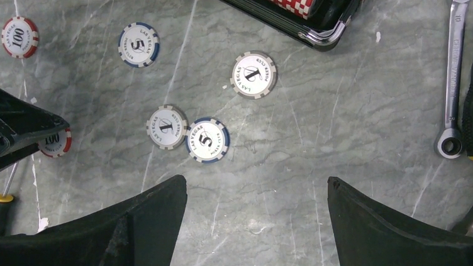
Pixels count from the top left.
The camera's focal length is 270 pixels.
Based on this wrist cam shot, is the ratchet wrench seen at 448,148 left of where the TCP is now?
No
How much more must the gripper move forward for its fingers to be level with the red-and-white chip seen at 19,31?
About 7.0 in
Estimate how far the red-and-white chip seen at 19,31 sits to the left or right of the gripper tips.
9.4 in to the left
Moving forward 1 in along where it's aimed, does the hand stay short of the ratchet wrench seen at 448,148?
Yes
